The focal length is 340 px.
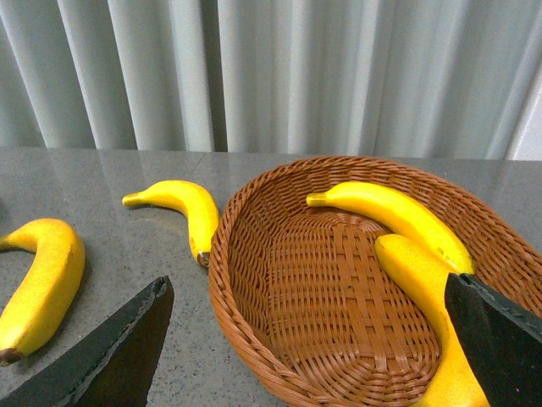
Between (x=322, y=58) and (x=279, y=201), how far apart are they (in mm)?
319

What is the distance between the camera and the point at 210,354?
260 millimetres

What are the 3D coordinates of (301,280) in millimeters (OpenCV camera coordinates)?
(28, 68, 316)

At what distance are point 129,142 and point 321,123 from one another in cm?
38.3

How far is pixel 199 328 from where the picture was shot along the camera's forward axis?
279 mm

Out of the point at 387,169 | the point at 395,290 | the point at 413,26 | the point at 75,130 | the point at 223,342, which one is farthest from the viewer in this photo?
the point at 75,130

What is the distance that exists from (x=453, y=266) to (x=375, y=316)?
7.8cm

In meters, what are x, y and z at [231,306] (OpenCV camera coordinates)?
(-0.026, 0.063, 0.214)

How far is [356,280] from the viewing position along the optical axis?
31.7 centimetres

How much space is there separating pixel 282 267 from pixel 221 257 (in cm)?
8.8

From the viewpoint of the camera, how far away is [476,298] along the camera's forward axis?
0.084m

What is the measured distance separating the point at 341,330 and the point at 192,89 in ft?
1.592

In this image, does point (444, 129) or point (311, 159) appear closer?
point (311, 159)

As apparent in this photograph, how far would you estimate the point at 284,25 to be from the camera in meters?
0.550

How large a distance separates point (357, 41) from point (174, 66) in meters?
0.326

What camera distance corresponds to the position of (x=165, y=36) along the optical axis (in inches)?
23.02

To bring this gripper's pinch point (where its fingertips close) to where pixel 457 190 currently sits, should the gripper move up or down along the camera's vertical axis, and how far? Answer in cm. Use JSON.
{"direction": "up", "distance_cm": 4.1}

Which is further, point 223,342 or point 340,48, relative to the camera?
point 340,48

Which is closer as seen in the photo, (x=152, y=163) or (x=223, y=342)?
(x=223, y=342)

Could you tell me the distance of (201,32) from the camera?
21.29 inches

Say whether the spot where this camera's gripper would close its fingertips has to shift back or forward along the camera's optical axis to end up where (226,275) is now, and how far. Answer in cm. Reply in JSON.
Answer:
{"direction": "forward", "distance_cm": 14.1}

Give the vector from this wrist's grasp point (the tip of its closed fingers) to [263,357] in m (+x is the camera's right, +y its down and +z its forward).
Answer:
(-0.012, 0.059, 0.083)

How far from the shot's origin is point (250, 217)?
348 millimetres

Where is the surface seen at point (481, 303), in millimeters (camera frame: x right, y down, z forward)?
(51, 24, 82)

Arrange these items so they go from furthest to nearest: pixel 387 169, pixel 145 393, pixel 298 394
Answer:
pixel 387 169
pixel 298 394
pixel 145 393

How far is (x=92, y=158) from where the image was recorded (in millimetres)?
605

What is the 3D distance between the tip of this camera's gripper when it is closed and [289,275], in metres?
0.225
